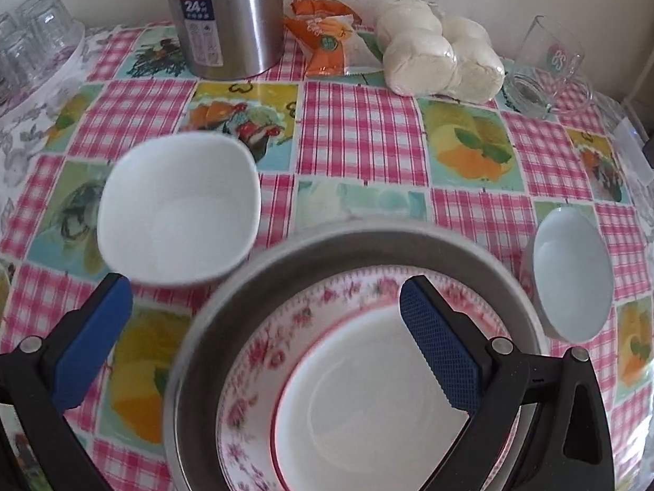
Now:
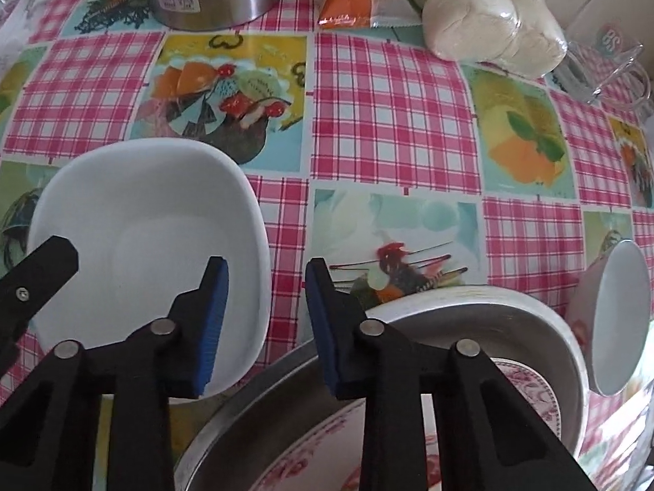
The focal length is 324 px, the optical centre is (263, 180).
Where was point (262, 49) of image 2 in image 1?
[266, 93]
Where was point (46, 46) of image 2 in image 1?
[103, 84]
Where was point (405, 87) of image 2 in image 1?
[368, 114]
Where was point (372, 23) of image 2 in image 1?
[346, 72]
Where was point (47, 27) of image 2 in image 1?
[102, 70]
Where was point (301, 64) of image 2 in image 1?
[293, 102]
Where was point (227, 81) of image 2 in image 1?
[241, 114]
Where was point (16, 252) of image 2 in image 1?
[73, 224]
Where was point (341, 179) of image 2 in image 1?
[317, 175]
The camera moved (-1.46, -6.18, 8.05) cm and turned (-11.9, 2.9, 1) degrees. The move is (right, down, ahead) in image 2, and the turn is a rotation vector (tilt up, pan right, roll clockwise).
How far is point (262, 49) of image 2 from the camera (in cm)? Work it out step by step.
In image 1: (266, 93)
Lens distortion: too large to triangulate
Depth by eye ≈ 22.8 cm
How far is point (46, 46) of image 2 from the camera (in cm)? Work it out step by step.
In image 1: (103, 84)
Lens distortion: too large to triangulate
Depth by eye ≈ 24.4 cm
